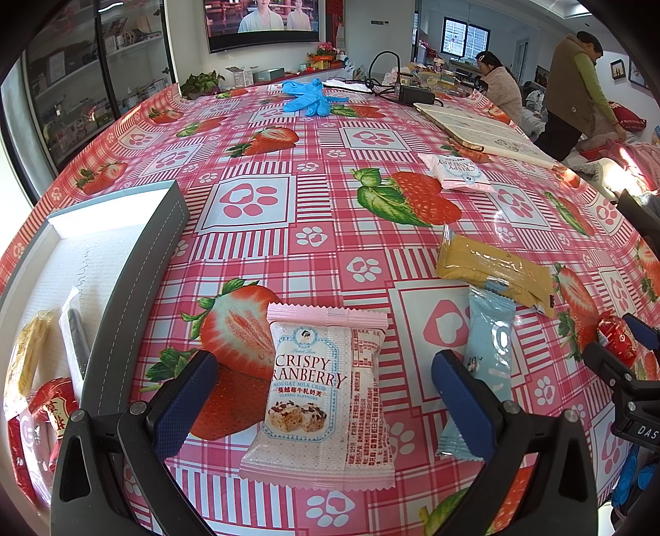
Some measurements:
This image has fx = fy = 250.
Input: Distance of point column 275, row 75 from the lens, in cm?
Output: ~179.9 cm
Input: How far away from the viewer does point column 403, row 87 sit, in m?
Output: ~0.355 m
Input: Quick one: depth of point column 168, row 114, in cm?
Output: ~37.7 cm
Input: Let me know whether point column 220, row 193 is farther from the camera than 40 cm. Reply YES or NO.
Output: NO
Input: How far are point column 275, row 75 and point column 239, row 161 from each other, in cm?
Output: ~246.7 cm
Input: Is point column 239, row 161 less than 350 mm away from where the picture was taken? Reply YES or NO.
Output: YES
